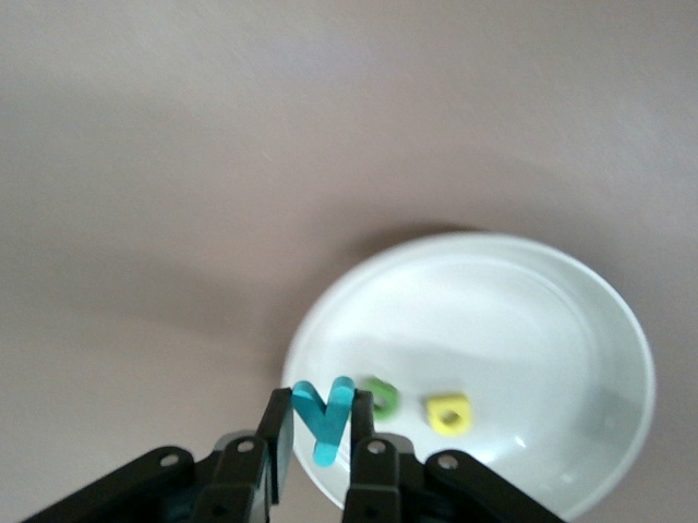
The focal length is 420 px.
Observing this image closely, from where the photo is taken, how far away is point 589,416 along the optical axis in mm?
242

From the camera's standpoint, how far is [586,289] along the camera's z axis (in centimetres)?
21.1

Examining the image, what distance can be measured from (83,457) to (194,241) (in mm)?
181

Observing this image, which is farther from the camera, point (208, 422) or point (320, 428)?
point (208, 422)

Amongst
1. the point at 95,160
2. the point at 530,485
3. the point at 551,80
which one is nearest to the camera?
the point at 551,80

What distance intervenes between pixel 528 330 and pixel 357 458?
0.156m

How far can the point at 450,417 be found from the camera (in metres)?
0.253

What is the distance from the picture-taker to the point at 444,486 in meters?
0.102

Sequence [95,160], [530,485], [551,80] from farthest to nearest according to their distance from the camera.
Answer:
[530,485] → [95,160] → [551,80]

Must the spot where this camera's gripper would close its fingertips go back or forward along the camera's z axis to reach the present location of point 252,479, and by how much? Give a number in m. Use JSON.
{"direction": "back", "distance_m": 0.060}

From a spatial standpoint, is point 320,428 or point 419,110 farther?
point 419,110

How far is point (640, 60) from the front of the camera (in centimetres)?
19.8

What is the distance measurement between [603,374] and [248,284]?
205mm

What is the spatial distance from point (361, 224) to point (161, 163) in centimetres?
11.1

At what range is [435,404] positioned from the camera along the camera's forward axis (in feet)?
0.808

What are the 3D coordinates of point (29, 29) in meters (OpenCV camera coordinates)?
(-0.159, -0.115, 0.207)

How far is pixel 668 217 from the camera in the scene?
0.218m

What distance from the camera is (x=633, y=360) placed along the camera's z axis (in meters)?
0.219

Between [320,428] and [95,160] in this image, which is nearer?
[320,428]

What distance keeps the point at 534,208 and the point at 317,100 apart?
12.5 cm

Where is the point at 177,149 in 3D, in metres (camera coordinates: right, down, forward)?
(-0.092, -0.060, 0.221)

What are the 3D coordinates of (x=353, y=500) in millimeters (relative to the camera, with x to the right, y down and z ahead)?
(0, 51, 90)

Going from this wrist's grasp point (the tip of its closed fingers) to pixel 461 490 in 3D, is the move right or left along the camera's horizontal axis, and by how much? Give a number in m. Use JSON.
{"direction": "right", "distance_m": 0.037}

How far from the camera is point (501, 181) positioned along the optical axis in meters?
0.217

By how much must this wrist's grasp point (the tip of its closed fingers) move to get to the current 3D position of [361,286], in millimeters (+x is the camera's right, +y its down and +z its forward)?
(16, -48, 57)

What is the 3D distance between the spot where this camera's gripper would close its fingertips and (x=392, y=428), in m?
0.111

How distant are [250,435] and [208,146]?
153 millimetres
